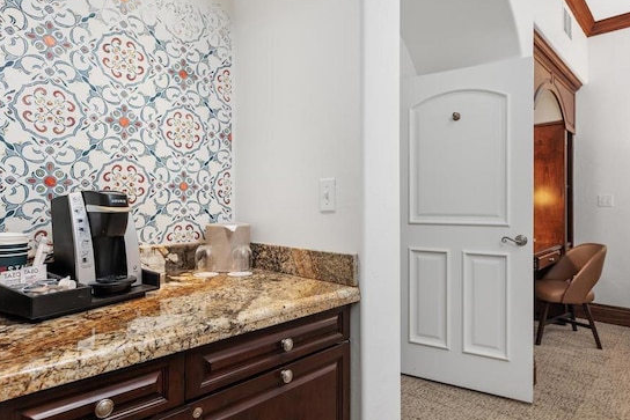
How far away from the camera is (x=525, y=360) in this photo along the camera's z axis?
2.29 m

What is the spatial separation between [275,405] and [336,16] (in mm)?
1189

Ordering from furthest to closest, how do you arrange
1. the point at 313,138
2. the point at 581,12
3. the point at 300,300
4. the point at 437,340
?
the point at 581,12, the point at 437,340, the point at 313,138, the point at 300,300

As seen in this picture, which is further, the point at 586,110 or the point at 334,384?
the point at 586,110

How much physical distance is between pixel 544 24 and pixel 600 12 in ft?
4.45

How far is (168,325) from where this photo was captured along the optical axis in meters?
0.91

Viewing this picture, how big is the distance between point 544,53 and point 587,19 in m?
1.18

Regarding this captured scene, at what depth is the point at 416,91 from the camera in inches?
104

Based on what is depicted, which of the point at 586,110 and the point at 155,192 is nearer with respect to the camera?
the point at 155,192

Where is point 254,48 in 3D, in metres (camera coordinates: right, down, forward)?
(-0.24, -0.64, 1.66)

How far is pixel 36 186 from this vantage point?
1.22m

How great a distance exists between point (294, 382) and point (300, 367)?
41 millimetres

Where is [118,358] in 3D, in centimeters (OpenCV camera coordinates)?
(-36, 27, 79)

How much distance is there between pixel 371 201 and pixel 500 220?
1351 mm

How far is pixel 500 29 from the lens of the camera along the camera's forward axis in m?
2.41

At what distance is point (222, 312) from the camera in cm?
102

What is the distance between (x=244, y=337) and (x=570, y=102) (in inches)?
158

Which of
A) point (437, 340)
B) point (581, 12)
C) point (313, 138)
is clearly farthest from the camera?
point (581, 12)

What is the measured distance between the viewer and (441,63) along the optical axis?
273cm

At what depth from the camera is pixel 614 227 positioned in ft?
12.7

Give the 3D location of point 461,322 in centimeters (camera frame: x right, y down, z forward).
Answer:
(87, 67, 250)

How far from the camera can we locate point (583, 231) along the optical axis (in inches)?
158

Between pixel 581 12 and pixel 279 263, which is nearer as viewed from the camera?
pixel 279 263
